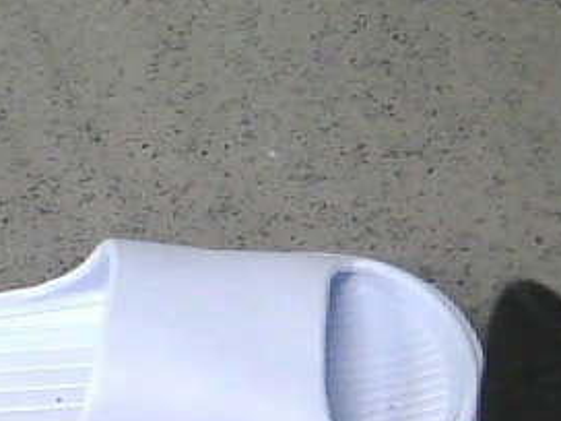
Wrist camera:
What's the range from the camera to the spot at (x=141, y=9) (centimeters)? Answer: That's 54.2 cm.
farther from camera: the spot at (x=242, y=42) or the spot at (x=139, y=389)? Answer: The farther one is the spot at (x=242, y=42).
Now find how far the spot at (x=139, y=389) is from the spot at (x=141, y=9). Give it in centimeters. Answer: 27.4 cm or so.
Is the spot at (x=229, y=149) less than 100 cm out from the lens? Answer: Yes.
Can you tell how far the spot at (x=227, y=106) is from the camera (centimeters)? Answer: It's about 47.9 cm away.
